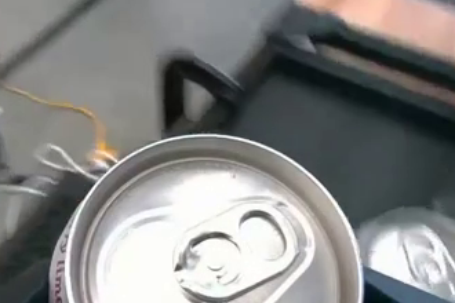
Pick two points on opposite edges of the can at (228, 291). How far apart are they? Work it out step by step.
True span: about 6.1 cm
Edges: (50, 291), (361, 291)
Span in pixels = 361 - 50 = 311 px
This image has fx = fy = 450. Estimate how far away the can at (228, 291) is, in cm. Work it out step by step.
Distance = focal length * true span / span in pixels = 450 * 6.1 / 311 = 8.8 cm
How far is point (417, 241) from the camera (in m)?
0.193
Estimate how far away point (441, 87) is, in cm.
39.3
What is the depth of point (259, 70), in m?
0.408
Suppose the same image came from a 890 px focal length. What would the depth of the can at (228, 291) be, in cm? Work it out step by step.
Distance = focal length * true span / span in pixels = 890 * 6.1 / 311 = 17.5 cm
